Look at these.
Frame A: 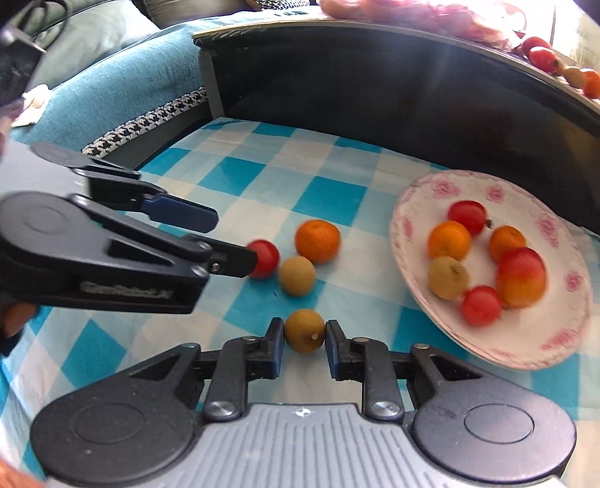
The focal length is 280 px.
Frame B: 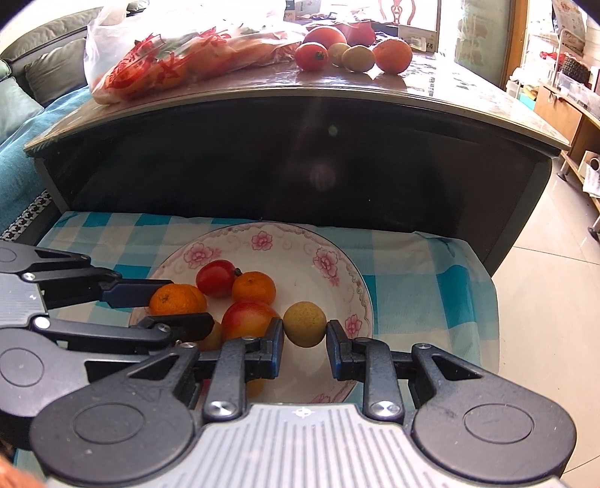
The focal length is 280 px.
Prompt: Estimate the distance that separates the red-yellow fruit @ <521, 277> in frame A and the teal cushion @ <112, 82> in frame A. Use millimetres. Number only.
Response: 449

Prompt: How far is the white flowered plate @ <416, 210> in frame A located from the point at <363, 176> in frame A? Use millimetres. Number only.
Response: 79

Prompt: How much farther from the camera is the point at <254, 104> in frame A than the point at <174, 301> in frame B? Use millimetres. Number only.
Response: 162

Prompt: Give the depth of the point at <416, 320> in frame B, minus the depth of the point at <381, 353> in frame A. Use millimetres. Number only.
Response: 108

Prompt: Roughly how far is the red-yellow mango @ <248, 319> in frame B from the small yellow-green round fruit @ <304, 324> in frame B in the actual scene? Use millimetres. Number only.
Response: 44

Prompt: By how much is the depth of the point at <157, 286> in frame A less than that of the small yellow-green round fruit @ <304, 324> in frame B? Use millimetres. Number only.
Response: 43

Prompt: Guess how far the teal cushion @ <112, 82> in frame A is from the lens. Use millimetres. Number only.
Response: 231

